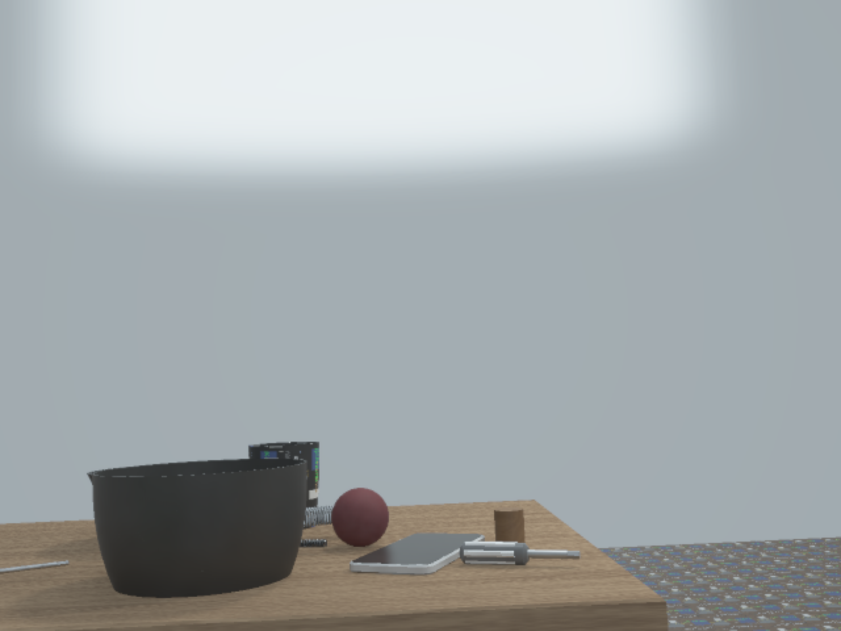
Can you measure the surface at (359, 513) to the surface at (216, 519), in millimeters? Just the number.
198
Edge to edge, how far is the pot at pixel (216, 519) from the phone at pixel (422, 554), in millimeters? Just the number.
45
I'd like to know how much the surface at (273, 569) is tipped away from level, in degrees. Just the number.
70
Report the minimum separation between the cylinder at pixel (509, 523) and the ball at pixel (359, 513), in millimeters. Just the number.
103
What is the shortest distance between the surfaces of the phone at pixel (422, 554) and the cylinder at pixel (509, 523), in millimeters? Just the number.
10
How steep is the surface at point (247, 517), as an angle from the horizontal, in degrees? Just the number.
85
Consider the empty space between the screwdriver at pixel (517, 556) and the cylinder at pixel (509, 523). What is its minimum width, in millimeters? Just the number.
85
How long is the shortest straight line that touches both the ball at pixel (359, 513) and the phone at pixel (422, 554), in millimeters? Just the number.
19
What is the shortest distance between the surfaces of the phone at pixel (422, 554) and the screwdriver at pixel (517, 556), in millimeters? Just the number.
10
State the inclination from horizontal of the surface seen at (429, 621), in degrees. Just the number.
90
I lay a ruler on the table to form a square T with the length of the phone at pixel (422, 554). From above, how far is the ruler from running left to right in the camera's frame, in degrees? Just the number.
21
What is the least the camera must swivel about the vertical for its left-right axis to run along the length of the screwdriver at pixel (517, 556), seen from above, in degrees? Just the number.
20
